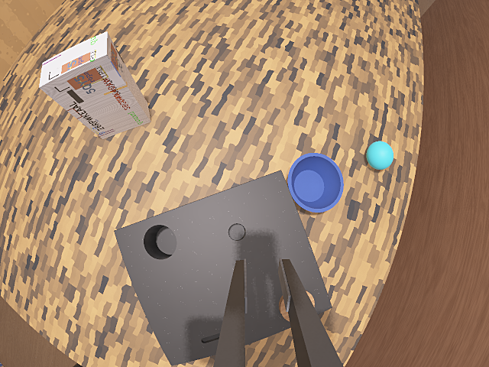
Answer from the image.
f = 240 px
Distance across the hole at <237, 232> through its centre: 0.7 inches
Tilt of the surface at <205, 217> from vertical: 90 degrees
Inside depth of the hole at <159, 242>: 1.8 inches
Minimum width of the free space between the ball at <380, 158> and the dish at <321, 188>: 2.3 inches
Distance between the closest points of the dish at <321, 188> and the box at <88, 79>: 7.5 inches
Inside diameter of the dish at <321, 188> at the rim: 2.5 inches
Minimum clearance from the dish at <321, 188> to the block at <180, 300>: 0.3 inches
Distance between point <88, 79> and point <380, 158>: 13.6 inches
